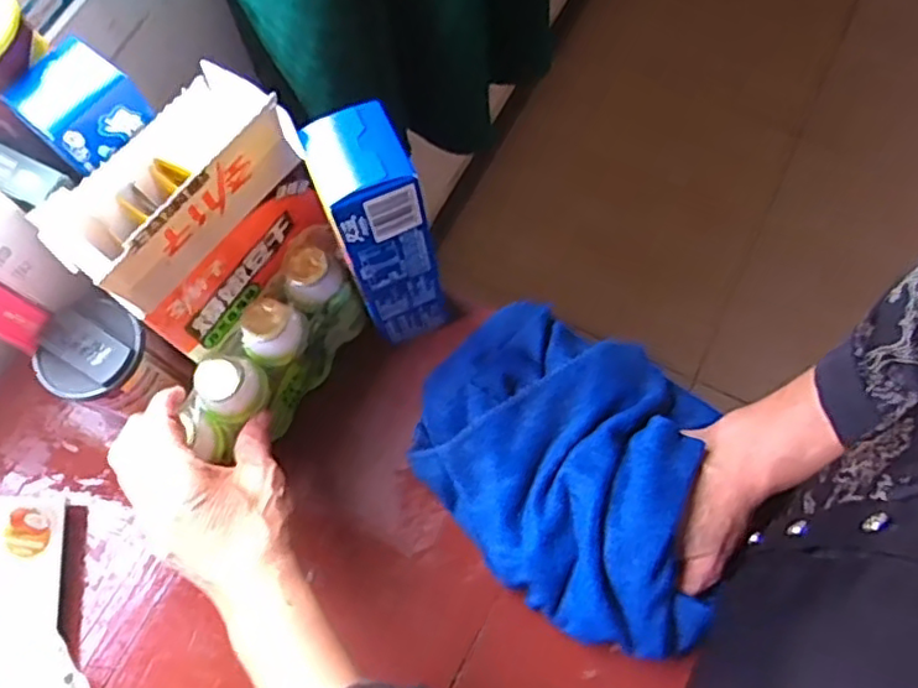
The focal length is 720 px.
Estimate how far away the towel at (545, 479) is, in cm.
47.2
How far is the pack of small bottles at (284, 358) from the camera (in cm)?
48.1
